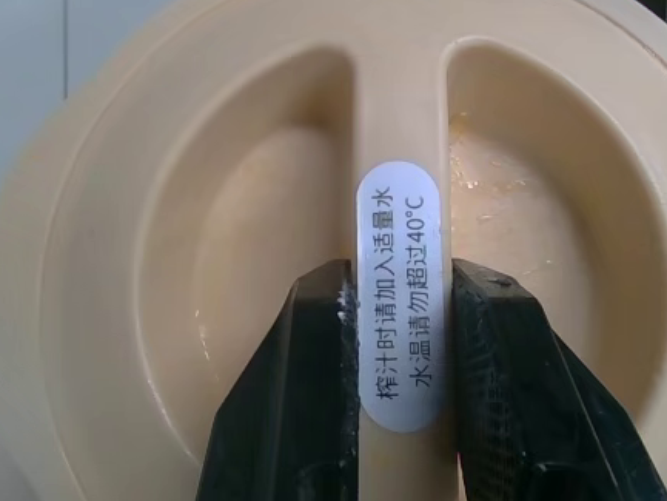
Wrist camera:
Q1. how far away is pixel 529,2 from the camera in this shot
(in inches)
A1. Around 4.4 in.

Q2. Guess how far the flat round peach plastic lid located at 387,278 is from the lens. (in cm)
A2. Around 9.3 cm.

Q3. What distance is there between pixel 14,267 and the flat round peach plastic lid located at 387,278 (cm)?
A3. Around 6.4 cm.

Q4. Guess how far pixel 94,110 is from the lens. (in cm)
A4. Around 11.1 cm.

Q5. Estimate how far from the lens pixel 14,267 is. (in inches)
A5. Around 4.1 in.

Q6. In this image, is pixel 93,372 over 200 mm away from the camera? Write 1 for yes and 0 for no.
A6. 0

